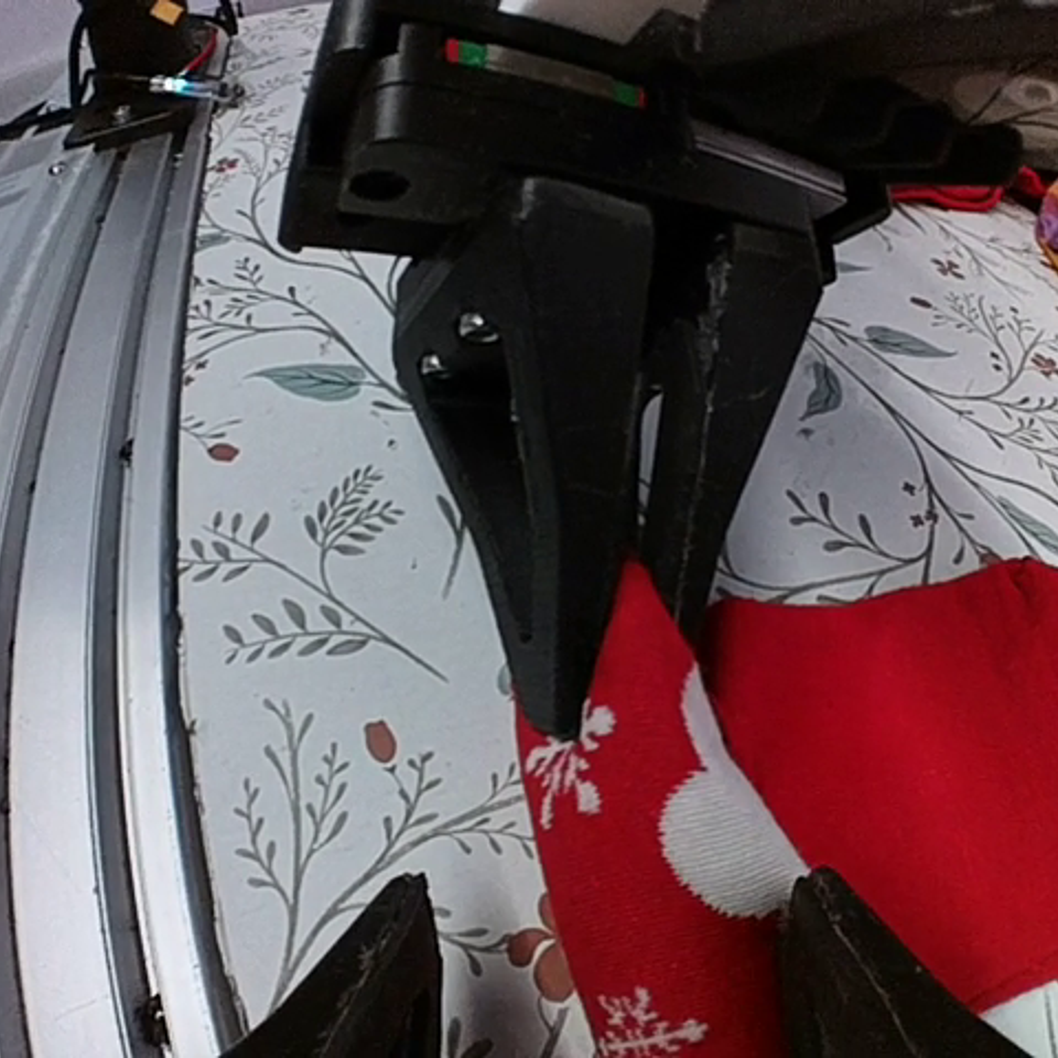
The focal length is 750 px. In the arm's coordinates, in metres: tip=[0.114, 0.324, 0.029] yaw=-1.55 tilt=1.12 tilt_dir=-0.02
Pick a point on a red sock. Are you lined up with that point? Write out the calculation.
Red sock: at (671, 865)
Spot straight below the gripper: (613, 908)
Gap right in the picture ~ 0.006 m
Gap up in the picture ~ 0.004 m
Picture right, in the arm's axes = (cos(yaw), sin(yaw)) = (cos(-1.55), sin(-1.55)) = (0.021, -1.000)
Picture up, in the arm's axes = (-sin(yaw), cos(yaw)) = (1.000, 0.021)
Move = gap right * picture right + gap up * picture up = 0.006 * (0.021, -1.000) + 0.004 * (1.000, 0.021) = (0.004, -0.006) m
New position = tip + move = (0.114, 0.324) + (0.004, -0.006) = (0.118, 0.318) m
Distance to move = sqrt(0.004**2 + (-0.006)**2) = 0.007 m
Lined up (within 0.02 m)? 0.007 < 0.02, so yes
